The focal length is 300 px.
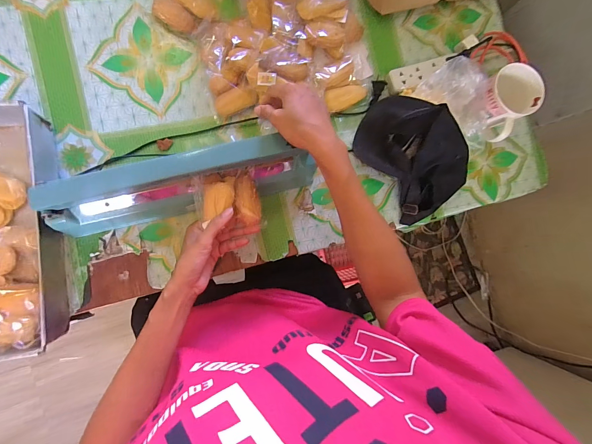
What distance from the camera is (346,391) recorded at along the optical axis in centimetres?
24.4

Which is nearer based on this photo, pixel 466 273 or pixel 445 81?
pixel 445 81

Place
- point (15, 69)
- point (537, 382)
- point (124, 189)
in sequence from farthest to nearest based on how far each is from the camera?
point (537, 382) > point (15, 69) > point (124, 189)

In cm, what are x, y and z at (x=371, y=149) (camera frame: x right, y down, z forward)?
(13.5, -13.2, 54.5)

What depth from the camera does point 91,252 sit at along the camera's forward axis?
1.510 ft

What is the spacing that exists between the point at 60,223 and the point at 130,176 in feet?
0.408

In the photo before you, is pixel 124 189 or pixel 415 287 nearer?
pixel 415 287

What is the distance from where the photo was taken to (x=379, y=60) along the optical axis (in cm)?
56.4

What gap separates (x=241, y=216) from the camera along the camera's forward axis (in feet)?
1.396

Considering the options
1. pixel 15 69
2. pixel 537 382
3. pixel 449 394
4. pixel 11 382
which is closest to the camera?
pixel 449 394

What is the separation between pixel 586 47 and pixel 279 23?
75.8 cm

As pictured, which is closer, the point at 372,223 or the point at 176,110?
the point at 372,223

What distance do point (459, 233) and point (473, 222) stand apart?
6.6cm

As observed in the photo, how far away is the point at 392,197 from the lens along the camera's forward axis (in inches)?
21.94

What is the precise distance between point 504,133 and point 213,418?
1.971ft

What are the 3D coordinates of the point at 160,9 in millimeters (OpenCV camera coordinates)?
(-232, -363, 487)

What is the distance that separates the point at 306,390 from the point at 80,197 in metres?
0.369

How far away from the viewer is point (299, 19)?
501 millimetres

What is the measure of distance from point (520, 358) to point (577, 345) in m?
0.201

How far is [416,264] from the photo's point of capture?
1.207 meters

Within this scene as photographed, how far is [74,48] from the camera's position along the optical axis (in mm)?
466

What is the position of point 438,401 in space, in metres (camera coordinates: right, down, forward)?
(0.108, 0.137, 0.238)

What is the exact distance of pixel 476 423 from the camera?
216mm
